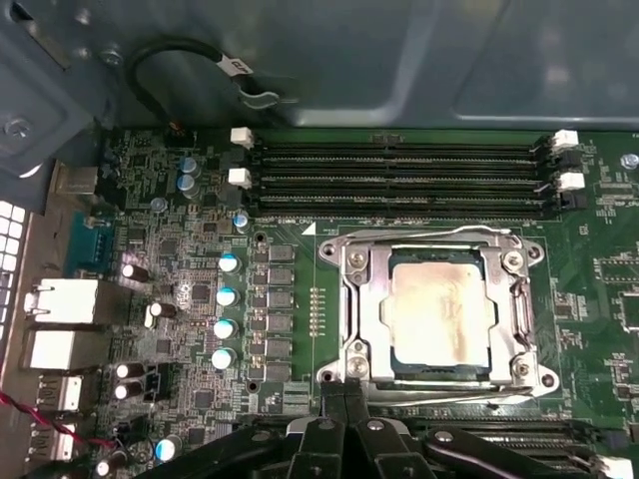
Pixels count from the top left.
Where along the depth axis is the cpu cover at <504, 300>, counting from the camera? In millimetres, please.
170 millimetres
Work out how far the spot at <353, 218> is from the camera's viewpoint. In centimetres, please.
18.6 centimetres
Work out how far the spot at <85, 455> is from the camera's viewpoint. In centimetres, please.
15.7 centimetres
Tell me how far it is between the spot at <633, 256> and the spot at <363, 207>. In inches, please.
5.0 inches
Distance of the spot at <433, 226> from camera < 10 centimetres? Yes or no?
No
